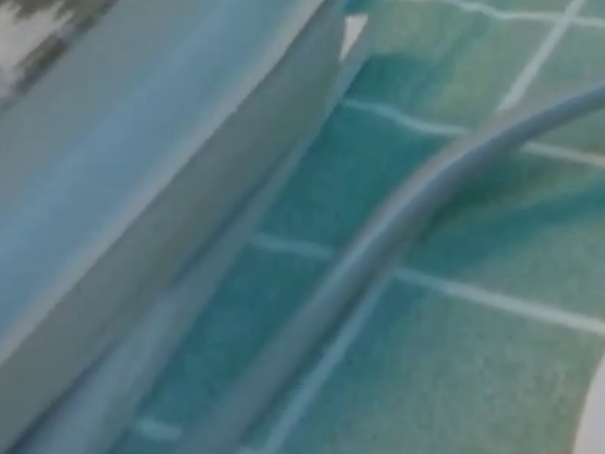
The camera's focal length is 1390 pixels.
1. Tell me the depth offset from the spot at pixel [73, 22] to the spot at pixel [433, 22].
6.5 cm
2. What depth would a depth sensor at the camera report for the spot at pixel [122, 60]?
20.7 cm
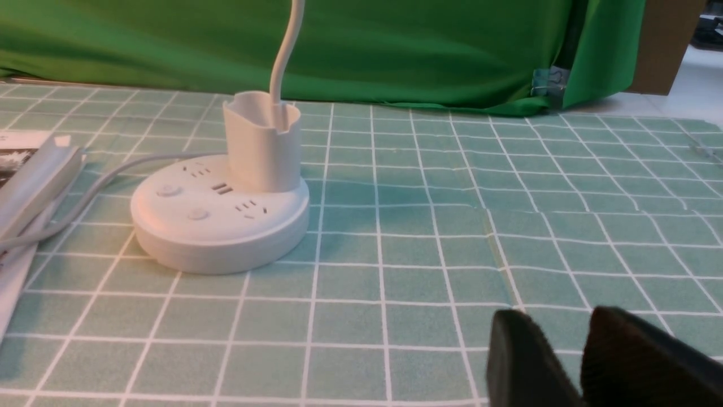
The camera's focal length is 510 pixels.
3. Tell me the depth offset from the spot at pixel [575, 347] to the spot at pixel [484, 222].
11.0 cm
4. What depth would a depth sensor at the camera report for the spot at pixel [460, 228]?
42.5 cm
